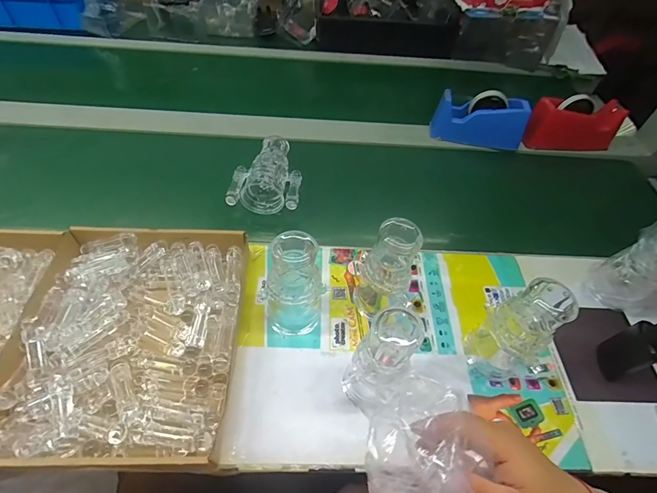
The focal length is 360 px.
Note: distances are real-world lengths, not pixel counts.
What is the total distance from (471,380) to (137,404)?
17.35 inches

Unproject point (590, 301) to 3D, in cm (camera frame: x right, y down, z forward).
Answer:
(44.4, 9.3, 61.0)

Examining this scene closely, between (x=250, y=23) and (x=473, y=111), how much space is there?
70.8 cm

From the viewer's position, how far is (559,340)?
1.815ft

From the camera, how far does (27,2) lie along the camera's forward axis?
3.221 feet

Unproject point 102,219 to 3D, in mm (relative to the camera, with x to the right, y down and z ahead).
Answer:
(-567, -68, 907)

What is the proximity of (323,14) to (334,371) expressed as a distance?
3.328ft

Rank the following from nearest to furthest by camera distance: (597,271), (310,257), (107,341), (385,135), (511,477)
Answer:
(511,477) → (310,257) → (107,341) → (597,271) → (385,135)

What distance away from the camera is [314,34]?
1091mm

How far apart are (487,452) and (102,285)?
1.719 feet

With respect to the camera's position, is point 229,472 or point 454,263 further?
point 454,263

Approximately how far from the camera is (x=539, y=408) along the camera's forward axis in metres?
0.496

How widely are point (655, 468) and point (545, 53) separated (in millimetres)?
963

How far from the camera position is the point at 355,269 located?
0.608 metres

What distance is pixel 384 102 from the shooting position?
102.8 centimetres

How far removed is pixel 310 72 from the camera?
1057 mm

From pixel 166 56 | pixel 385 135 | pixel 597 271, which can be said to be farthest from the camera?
pixel 166 56

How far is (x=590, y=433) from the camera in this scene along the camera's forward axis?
48.2 centimetres

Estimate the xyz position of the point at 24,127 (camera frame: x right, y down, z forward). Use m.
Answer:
(-0.661, -0.258, 0.786)

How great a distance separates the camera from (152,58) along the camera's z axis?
3.634 ft

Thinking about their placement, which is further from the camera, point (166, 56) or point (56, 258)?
point (166, 56)

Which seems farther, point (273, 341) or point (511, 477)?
point (273, 341)

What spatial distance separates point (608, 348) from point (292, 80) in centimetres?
100.6
